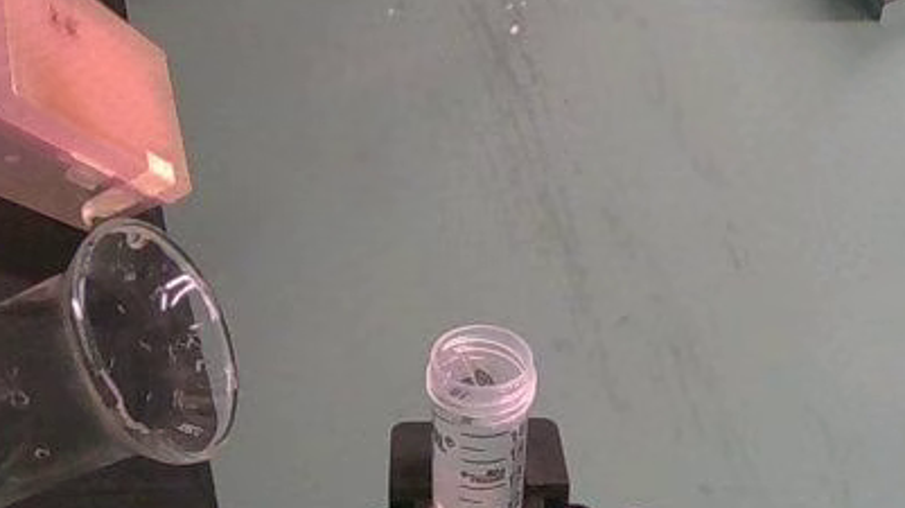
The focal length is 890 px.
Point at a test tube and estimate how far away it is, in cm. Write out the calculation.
Pixel: (479, 366)
Endpoints: (432, 475), (522, 475)
Size in pixels = 522 − 432 = 90 px
True size ≈ 1.5 cm
Distance from the camera = focal length × true size / size in pixels = 890 × 1.5 / 90 = 14.8 cm
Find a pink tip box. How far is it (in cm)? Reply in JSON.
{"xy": [28, 91], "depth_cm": 32.3}
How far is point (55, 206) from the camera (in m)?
0.384
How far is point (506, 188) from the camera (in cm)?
82.1
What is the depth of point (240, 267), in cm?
88.5
